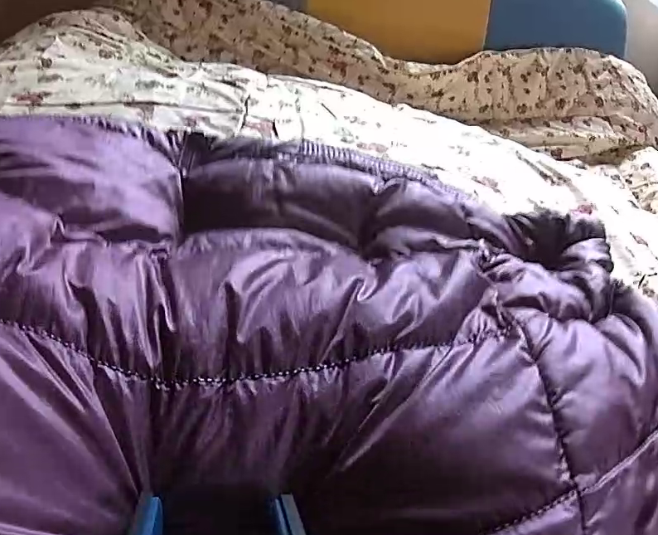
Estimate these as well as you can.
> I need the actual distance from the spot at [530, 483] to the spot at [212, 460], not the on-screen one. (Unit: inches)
Approximately 3 inches.
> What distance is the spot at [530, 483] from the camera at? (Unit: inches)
Approximately 5 inches.
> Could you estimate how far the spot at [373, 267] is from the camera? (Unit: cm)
Approximately 17 centimeters.
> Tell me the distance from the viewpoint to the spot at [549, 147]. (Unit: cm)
Approximately 100 centimeters.
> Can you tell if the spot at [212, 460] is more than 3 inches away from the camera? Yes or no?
Yes.
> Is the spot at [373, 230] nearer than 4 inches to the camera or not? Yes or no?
No.
